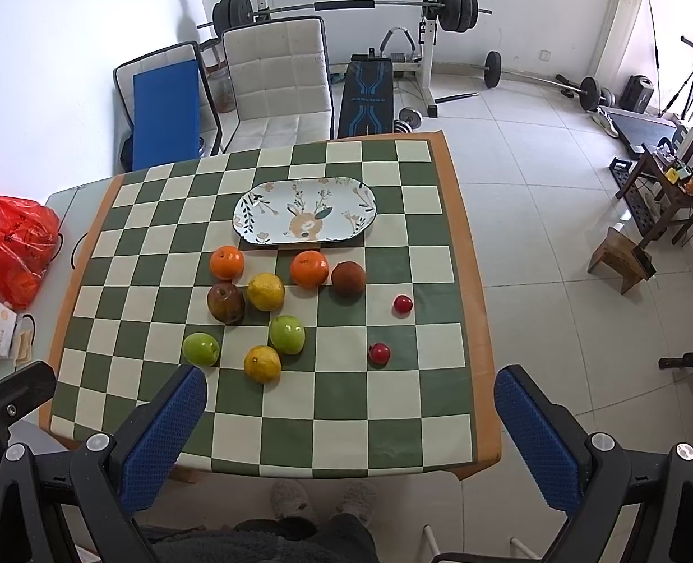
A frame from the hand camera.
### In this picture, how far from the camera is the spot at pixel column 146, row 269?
62.9 centimeters

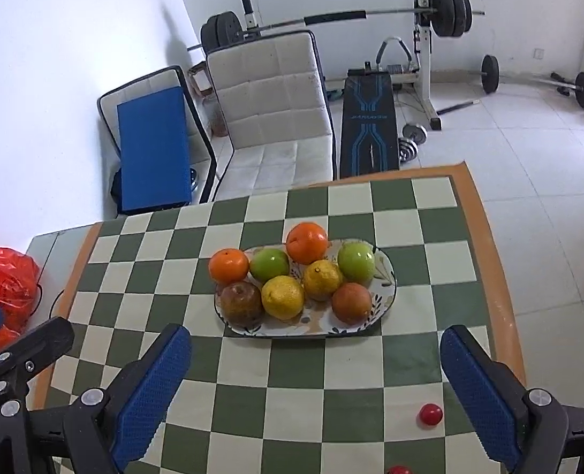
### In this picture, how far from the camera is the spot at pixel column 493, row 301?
41.8 centimeters

